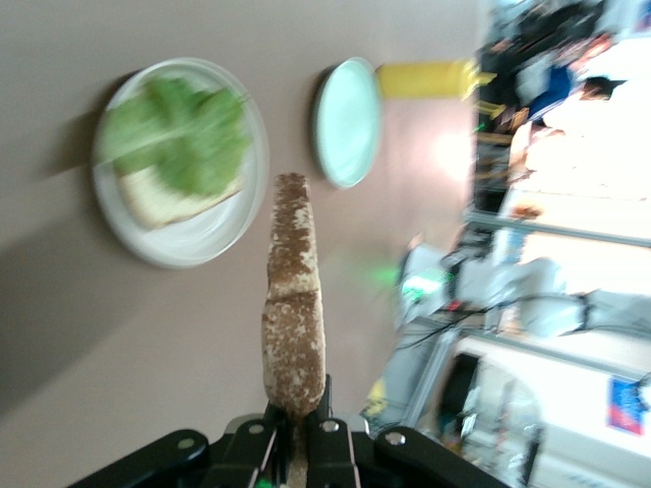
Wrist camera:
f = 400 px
[request] Which is the more faraway one, the spot at column 244, row 344 or the beige plate located at column 194, row 235?
(A) the spot at column 244, row 344 (B) the beige plate located at column 194, row 235
[reply] (A)
[request] Who is nearer to the camera, the spot at column 395, row 135 or the spot at column 103, row 144?
(A) the spot at column 103, row 144 (B) the spot at column 395, row 135
[reply] (A)
[request] Depth estimate for the spot at column 50, row 351, please.
(A) 18.9 inches (B) 13.0 inches
[reply] (B)
[request] How much is the distance from the beige plate located at column 194, row 235 to the spot at column 47, row 153?
(A) 6.2 inches (B) 3.6 inches
[reply] (A)
